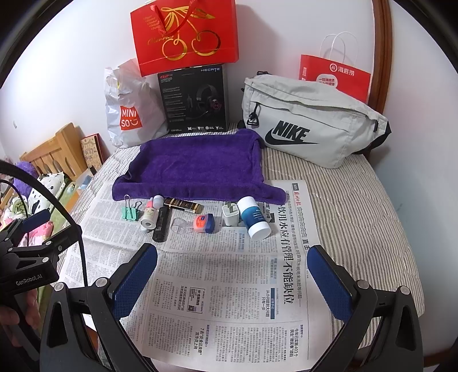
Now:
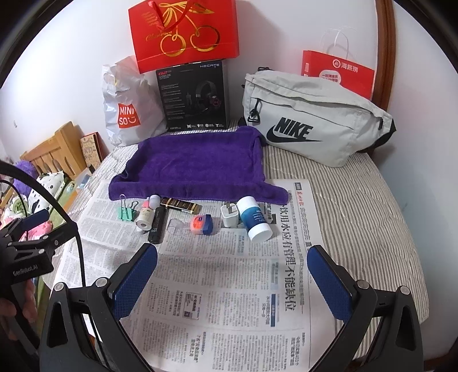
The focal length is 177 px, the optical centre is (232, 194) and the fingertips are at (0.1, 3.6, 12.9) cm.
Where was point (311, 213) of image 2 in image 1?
[307, 212]
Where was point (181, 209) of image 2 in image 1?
[184, 209]
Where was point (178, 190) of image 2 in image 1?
[180, 191]
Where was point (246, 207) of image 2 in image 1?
[246, 206]
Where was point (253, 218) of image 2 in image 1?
[253, 217]
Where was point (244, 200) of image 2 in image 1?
[244, 200]
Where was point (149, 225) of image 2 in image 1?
[154, 224]
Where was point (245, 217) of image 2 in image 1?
[245, 216]
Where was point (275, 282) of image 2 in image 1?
[274, 277]
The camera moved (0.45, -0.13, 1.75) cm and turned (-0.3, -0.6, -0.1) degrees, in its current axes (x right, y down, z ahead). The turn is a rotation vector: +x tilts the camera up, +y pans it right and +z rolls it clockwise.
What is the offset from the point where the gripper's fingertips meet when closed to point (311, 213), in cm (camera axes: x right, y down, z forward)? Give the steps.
Match in image 1: (307, 212)
Lens distortion: small
Corrected for the turn = (307, 212) rotated by (0.3, 0.6, 0.1) degrees = (309, 211)
Shift in x = 309 - 311 = -2 px, too small to triangulate
Depth ≈ 30.2 cm
Right of the camera ≈ 14.4 cm
Down from the camera ≈ 3.3 cm
Offset = (right, down, depth) - fingertips = (14.4, 3.3, 30.2) - (0.1, 3.6, 12.9) = (14.3, -0.3, 17.3) cm
Between the fingers? no
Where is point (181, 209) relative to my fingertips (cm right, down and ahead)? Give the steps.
Match in image 1: (184, 209)
Lens distortion: small
Corrected for the turn = (184, 209) rotated by (0.3, 0.6, 0.1) degrees = (186, 208)
Shift in x = 186 - 181 = 5 px, too small to triangulate
Depth ≈ 32.2 cm
Right of the camera ≈ -9.6 cm
Down from the camera ≈ 2.8 cm
Offset = (right, down, depth) - fingertips = (-9.6, 2.8, 32.2) - (0.1, 3.6, 12.9) = (-9.7, -0.8, 19.3) cm
Between the fingers? no
